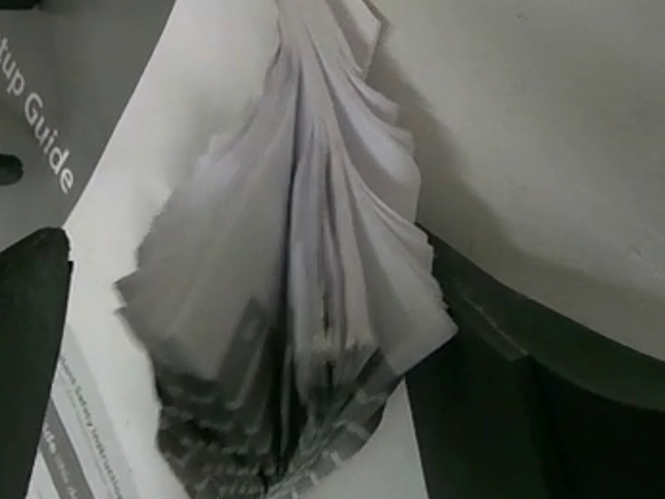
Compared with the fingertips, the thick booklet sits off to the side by 0.3 inches to the left.
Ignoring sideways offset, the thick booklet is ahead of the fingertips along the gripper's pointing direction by 1.4 inches.
